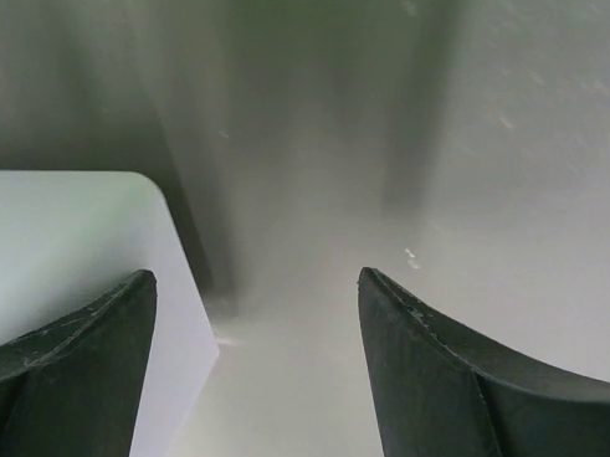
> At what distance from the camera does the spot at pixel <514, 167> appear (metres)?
0.149 m.
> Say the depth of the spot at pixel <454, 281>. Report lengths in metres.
0.180 m.
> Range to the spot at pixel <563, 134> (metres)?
0.141 m.
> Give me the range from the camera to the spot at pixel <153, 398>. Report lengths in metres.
0.162 m.
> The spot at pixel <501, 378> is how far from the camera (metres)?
0.072 m.
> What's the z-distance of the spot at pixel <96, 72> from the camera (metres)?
0.154 m.
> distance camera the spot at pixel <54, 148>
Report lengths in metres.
0.176 m.
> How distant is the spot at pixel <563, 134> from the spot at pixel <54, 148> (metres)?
0.171 m.
